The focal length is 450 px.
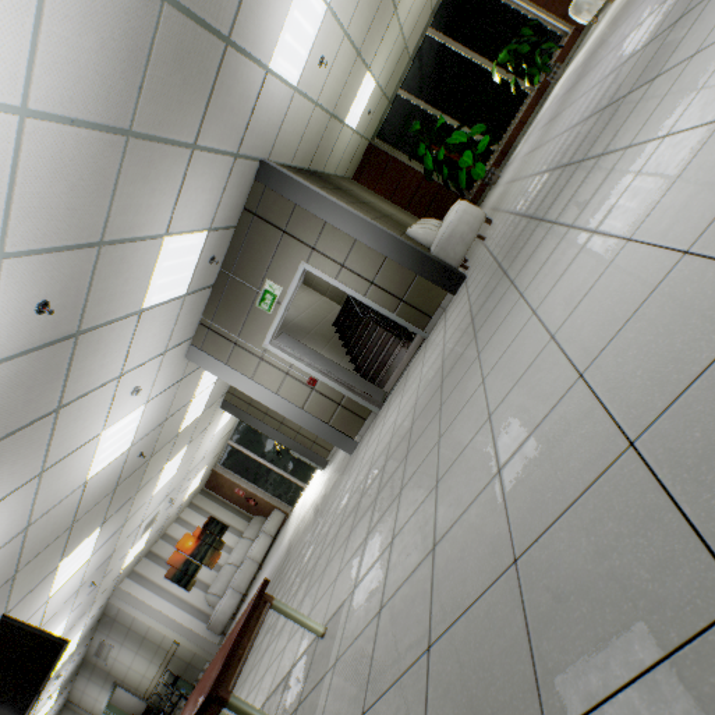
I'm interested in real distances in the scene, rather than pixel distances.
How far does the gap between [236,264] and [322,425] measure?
294cm

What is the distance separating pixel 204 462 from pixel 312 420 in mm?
8043

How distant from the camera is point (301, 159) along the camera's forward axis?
7735 mm

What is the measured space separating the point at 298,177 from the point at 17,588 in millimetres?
7176

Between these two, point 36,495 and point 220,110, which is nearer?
point 220,110

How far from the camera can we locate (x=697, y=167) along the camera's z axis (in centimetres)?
171

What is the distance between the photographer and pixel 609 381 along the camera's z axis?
1446 millimetres

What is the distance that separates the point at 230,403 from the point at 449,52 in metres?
10.2

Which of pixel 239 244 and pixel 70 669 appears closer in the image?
pixel 239 244

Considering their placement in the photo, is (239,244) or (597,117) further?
(239,244)

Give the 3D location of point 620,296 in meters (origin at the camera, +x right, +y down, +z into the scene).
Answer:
(0.99, -0.23, 1.70)

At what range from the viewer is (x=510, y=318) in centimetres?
296

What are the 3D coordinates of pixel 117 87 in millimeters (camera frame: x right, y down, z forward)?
(-1784, -2004, 3333)

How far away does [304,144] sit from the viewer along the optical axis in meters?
7.47

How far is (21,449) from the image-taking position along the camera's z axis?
457 centimetres

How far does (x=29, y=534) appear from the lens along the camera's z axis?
5714 mm

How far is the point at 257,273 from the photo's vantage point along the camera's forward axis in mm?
6839

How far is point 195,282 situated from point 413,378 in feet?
11.1

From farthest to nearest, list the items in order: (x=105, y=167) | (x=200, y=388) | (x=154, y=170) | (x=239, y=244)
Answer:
(x=200, y=388) → (x=239, y=244) → (x=154, y=170) → (x=105, y=167)

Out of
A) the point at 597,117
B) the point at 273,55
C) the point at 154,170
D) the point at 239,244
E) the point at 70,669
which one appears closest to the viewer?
the point at 597,117

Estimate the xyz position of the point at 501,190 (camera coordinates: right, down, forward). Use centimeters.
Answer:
(272, -317, 864)

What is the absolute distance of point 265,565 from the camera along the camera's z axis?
13150mm

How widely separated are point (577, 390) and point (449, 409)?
1561 mm
